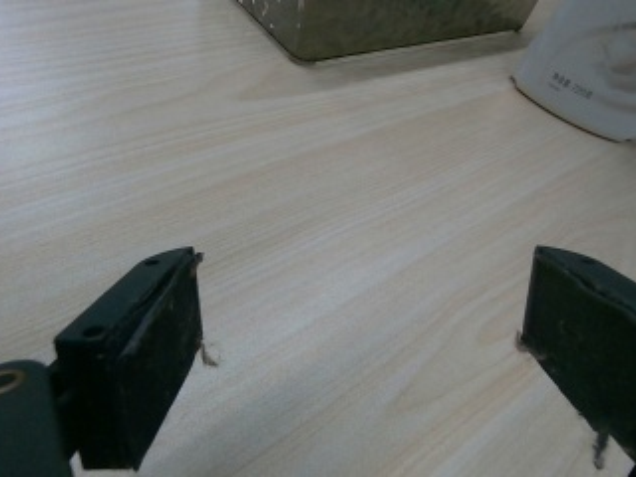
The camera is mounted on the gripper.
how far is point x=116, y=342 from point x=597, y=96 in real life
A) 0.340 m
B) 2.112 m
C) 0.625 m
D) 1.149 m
A
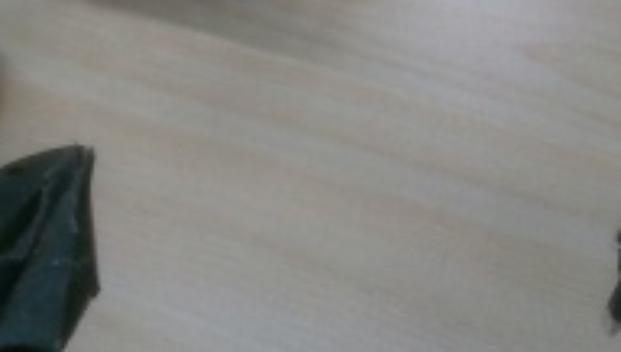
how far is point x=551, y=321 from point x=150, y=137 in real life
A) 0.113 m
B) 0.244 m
A
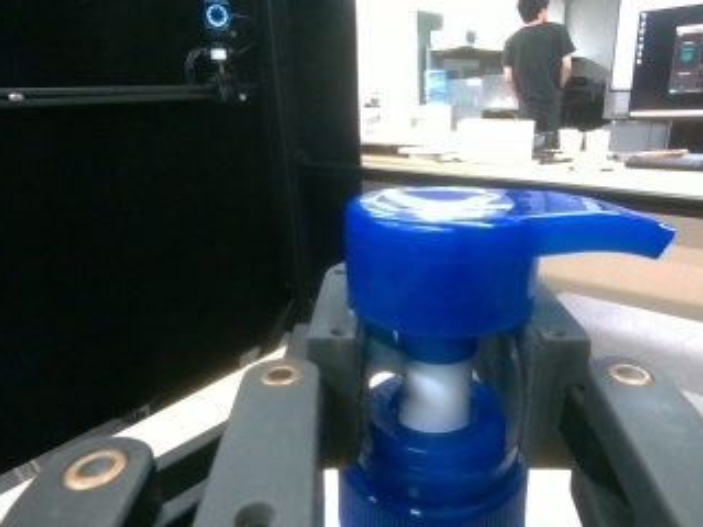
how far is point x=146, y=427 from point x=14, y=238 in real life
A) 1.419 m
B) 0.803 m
B
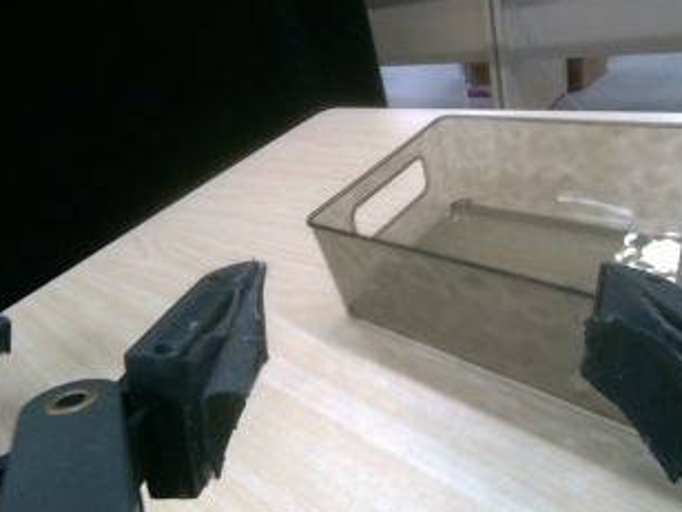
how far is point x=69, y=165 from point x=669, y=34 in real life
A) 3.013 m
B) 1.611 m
B
